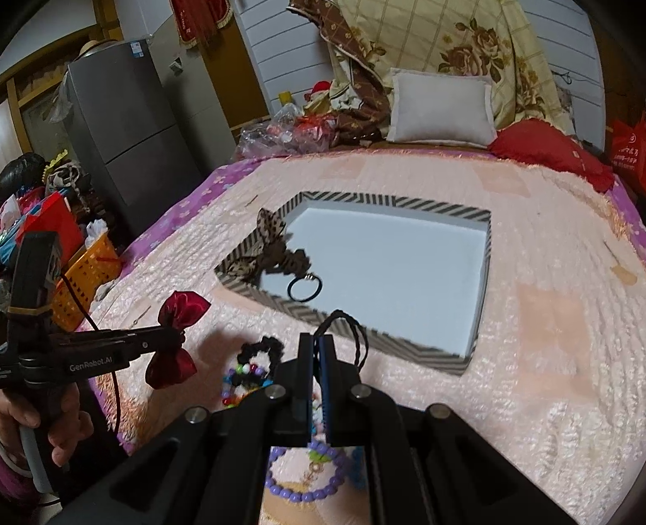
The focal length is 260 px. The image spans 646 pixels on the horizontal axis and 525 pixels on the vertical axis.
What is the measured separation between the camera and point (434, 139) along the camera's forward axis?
749mm

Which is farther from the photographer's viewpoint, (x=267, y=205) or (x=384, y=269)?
(x=267, y=205)

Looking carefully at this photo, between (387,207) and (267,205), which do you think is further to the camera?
(267,205)

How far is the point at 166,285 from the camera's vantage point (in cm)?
40.8

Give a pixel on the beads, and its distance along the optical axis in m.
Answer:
[248, 376], 0.217 m

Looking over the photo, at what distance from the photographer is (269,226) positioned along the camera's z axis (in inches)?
14.94

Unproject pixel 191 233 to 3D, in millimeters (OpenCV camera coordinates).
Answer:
(-314, -73, 550)

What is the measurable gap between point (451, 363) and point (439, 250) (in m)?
0.167

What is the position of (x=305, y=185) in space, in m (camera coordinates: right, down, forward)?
(-0.041, -0.182, 0.579)

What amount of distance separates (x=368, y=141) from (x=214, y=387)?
918 millimetres

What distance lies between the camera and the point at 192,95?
1323mm

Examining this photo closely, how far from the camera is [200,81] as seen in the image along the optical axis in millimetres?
1240

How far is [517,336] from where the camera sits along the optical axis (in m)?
0.188

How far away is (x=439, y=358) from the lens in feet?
0.584

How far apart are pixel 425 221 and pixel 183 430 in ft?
1.230

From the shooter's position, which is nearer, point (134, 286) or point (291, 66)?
point (134, 286)

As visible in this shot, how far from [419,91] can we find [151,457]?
3.579 ft

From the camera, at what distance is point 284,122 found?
0.978m
